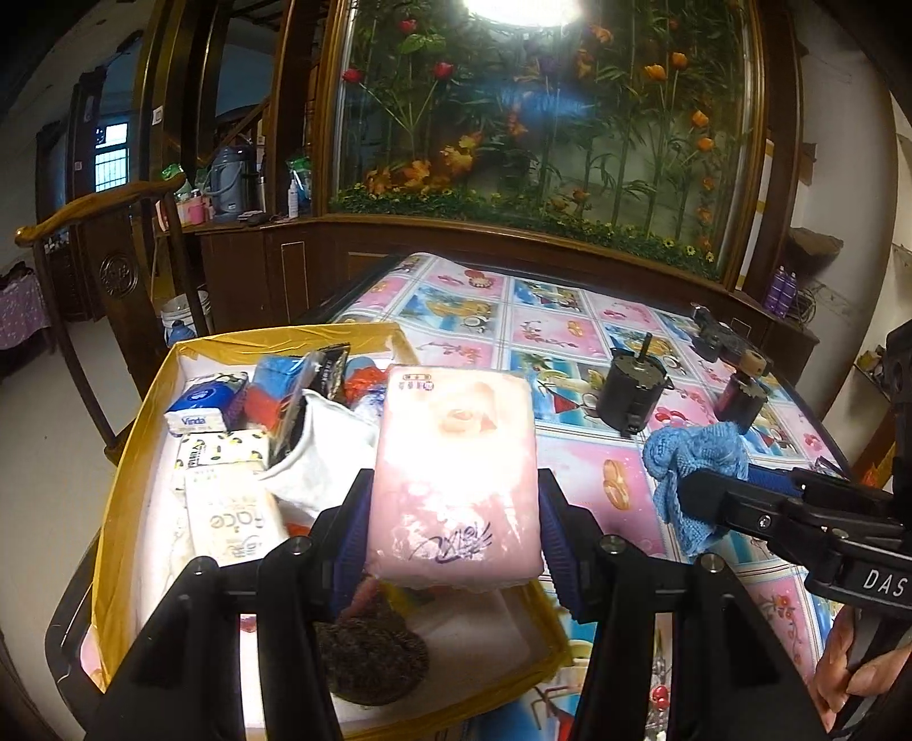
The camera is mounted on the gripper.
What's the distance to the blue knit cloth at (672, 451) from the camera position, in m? 0.123
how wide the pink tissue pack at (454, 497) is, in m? 0.052
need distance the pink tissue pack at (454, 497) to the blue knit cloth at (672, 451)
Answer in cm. 9.3
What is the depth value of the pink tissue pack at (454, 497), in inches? 4.0
